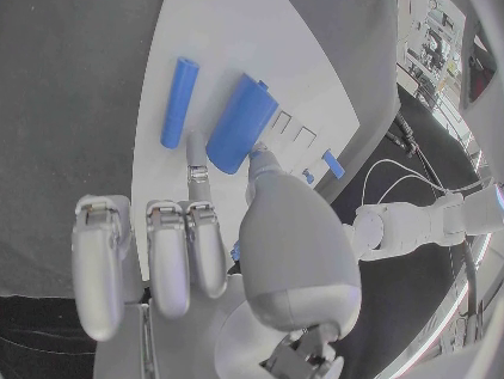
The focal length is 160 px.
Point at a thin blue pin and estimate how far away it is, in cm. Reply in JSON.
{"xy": [179, 103], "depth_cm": 9.4}
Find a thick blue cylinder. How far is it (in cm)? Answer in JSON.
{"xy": [241, 122], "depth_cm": 11.2}
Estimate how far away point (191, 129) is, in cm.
12.7
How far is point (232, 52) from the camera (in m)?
0.101
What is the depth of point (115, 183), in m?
0.124
